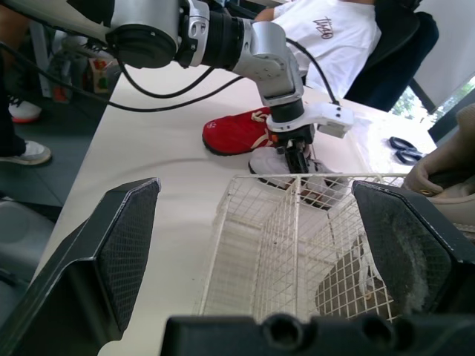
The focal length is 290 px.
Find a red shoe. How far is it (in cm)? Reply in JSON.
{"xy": [238, 133], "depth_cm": 44.1}
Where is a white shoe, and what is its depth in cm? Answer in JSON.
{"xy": [37, 153], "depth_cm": 102.6}
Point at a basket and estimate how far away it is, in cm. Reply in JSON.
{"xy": [268, 239], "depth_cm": 37.3}
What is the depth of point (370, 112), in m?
0.705
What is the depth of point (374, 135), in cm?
63.1
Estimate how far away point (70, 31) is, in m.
0.258
